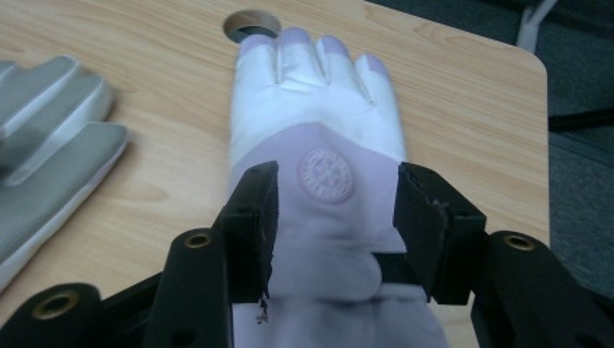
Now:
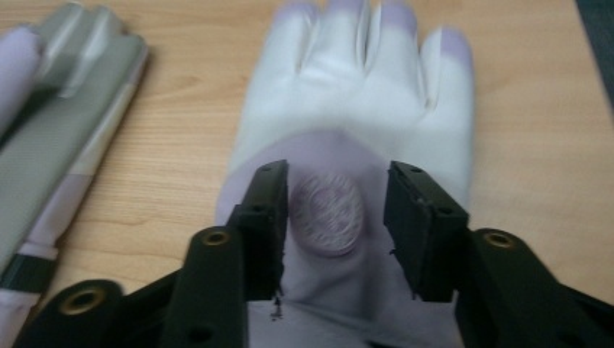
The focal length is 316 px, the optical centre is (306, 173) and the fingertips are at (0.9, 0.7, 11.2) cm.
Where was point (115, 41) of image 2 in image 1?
[91, 130]
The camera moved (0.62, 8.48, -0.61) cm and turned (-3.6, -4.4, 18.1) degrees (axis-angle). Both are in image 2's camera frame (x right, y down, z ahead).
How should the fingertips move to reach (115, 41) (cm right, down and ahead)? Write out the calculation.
In image 1: (91, 130)
Lens distortion: small
With the camera's turn undone = (91, 130) rotated by (3.6, 4.4, -18.1) degrees = (118, 175)
Parallax in y = 175 - 41 = 134 px
Pixels from centre = 175 - 173 = 2 px
Depth = (focal length × move down - pixels from centre × move ahead) / parallax = (316 × 8.48 - 2 × (-0.61)) / 134 = (2679.68 - (-1.22)) / 134 = 2680.9 / 134 = 20.0 cm
Right of the camera ≈ -12.3 cm
Down from the camera ≈ -8.5 cm
Offset = (right, down, depth) - fingertips = (-12.3, -8.5, 20.0) - (0.9, 0.7, 11.2) = (-13.2, -9.2, 8.8) cm
Would closing now pinch that exact spot? no
